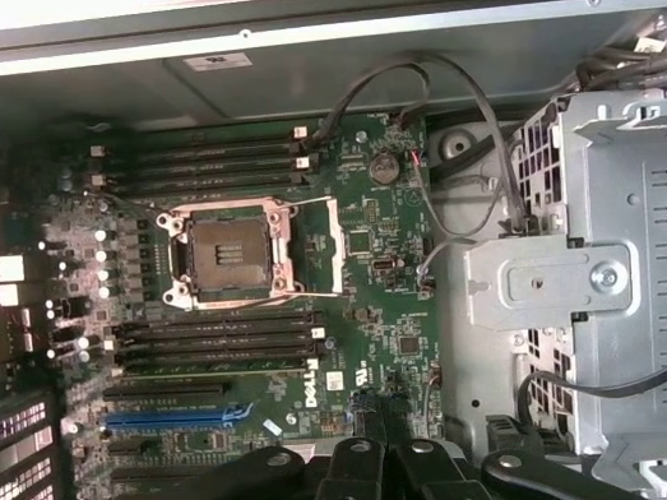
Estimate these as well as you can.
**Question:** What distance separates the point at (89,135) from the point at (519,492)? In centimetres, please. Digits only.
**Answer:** 36.1

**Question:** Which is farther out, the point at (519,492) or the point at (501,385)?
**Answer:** point at (501,385)

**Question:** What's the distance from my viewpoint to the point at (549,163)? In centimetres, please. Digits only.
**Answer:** 28.4

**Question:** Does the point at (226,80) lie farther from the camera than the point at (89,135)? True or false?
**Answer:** false

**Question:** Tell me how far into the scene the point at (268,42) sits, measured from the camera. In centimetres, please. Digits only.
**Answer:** 20.8

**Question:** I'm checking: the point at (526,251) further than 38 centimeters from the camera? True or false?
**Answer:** false

